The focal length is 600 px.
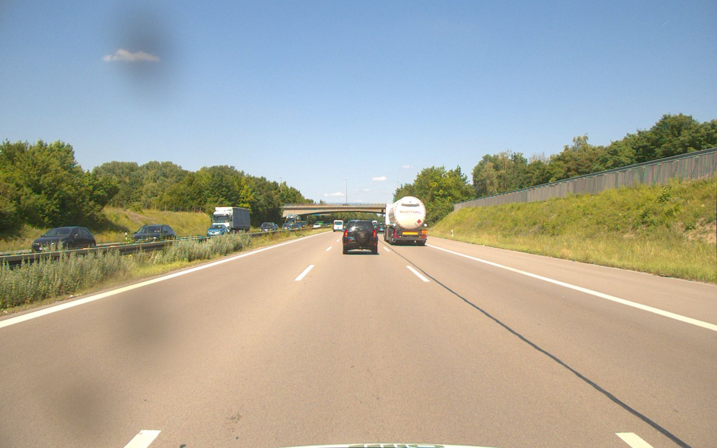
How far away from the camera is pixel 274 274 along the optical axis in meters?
17.7

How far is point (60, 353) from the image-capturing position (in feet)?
23.2

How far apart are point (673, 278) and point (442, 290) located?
29.0 ft

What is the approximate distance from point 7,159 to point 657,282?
232 ft

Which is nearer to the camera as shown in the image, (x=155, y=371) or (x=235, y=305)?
(x=155, y=371)

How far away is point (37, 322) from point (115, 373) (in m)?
3.93

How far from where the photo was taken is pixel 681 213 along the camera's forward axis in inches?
1184

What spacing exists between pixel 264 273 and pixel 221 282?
125 inches

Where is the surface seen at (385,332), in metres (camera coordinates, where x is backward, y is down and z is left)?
(-8.60, 1.52, -0.30)

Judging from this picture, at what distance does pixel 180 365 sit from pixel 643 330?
6626mm

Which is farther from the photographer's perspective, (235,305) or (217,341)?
(235,305)

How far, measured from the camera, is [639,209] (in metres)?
34.4

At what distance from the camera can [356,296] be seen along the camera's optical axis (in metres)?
12.7

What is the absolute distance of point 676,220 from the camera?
98.1ft

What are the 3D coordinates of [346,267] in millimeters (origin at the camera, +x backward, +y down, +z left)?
(-21323, 1578, 642)

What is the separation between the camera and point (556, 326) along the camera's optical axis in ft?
30.4

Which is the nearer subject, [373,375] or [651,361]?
[373,375]

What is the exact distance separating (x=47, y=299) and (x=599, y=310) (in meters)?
10.6

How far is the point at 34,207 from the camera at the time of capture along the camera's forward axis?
2268 inches

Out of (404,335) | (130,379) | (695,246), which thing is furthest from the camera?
(695,246)

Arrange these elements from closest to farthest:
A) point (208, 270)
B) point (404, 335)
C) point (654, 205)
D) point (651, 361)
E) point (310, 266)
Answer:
point (651, 361) < point (404, 335) < point (208, 270) < point (310, 266) < point (654, 205)

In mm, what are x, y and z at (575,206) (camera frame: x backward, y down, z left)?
(-46971, -1016, -16428)

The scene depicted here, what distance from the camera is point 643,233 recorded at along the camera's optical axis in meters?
30.6
